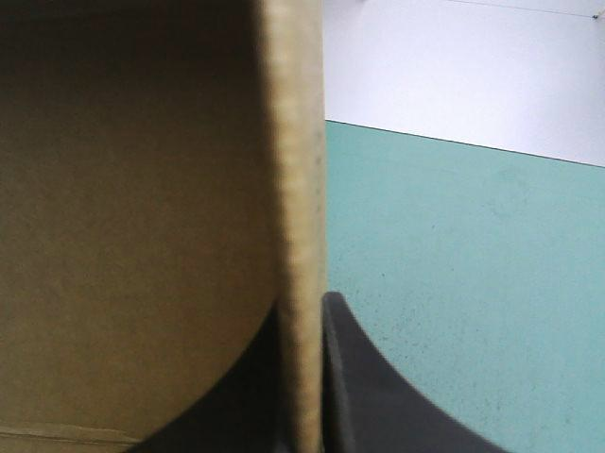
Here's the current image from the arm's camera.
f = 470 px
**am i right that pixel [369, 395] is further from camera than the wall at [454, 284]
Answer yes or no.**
No.

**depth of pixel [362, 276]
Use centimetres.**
51.6 cm.

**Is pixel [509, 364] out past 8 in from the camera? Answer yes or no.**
Yes.

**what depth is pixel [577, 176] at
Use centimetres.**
59.5 cm.

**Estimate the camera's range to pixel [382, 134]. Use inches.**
25.0 in.

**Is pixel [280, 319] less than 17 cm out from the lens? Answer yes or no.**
Yes.

